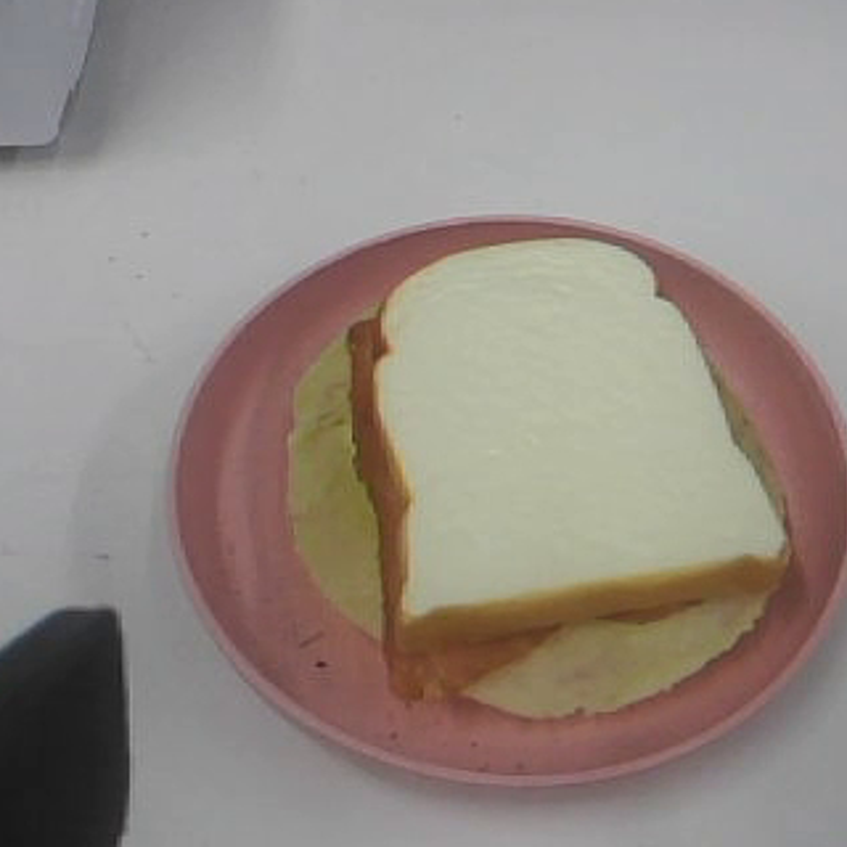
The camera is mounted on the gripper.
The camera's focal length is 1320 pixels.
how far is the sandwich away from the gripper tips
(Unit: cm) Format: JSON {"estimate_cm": 25.3}
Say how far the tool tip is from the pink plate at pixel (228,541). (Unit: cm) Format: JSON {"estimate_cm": 29.2}
